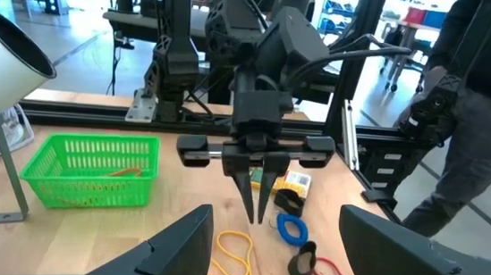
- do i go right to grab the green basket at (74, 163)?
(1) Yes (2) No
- (2)
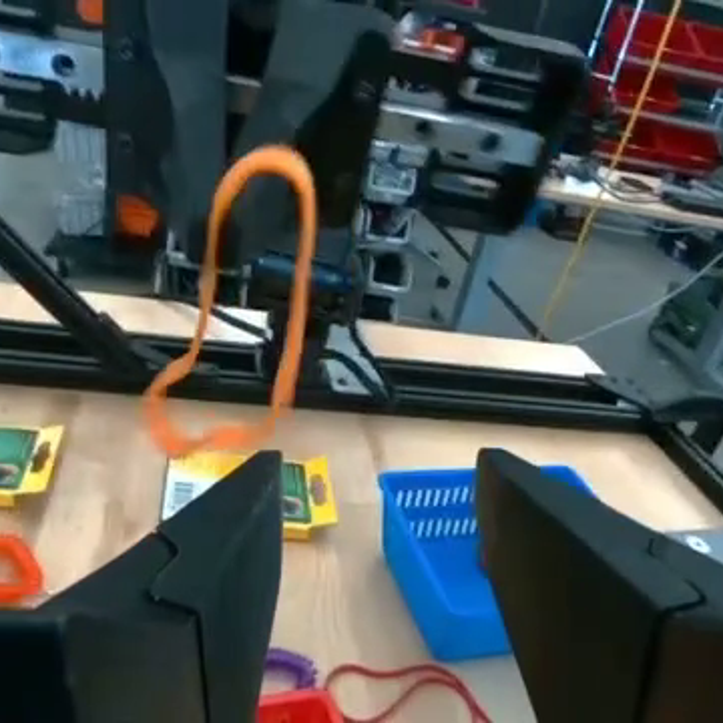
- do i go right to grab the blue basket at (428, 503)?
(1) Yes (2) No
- (1)
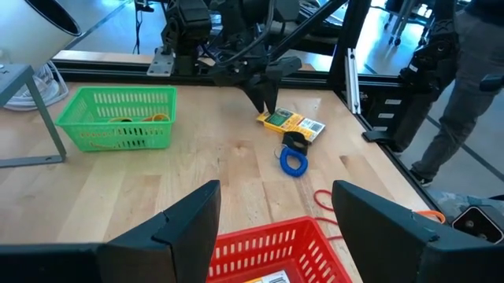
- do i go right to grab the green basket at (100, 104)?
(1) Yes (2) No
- (2)
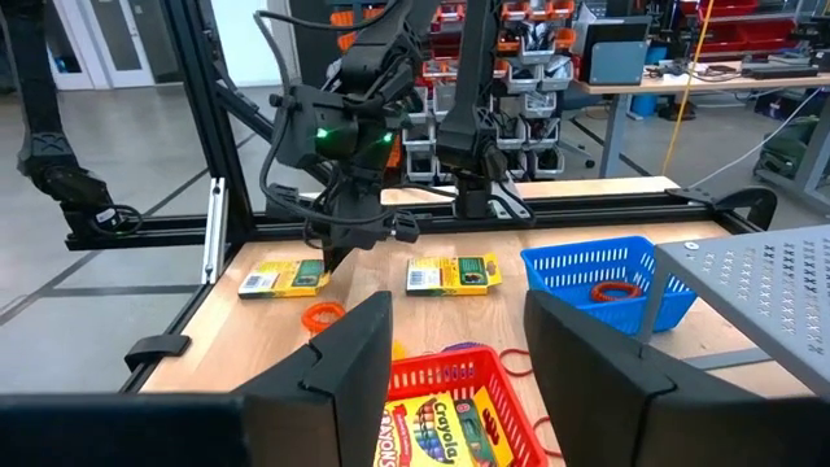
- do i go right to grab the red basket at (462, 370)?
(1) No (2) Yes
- (2)
